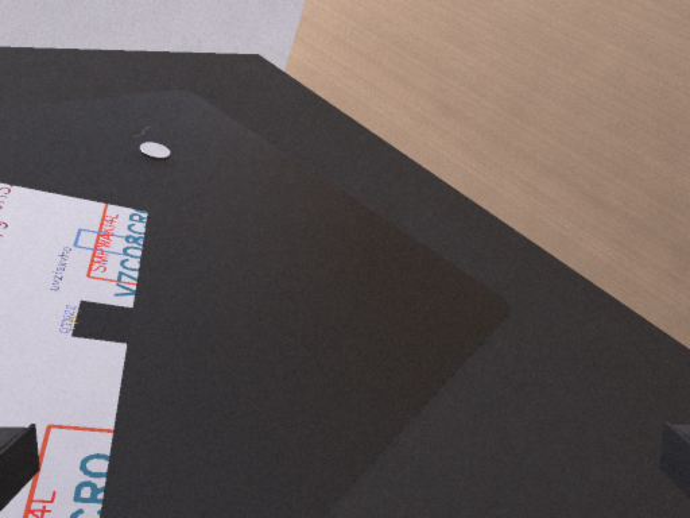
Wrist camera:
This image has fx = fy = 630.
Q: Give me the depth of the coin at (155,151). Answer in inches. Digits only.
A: 15.8
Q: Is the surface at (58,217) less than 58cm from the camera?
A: yes
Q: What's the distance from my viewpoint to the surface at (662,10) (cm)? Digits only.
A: 45.4
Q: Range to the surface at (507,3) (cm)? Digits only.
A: 52.4
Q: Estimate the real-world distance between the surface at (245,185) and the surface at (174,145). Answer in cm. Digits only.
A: 5.8
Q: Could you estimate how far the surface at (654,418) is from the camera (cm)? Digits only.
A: 35.4
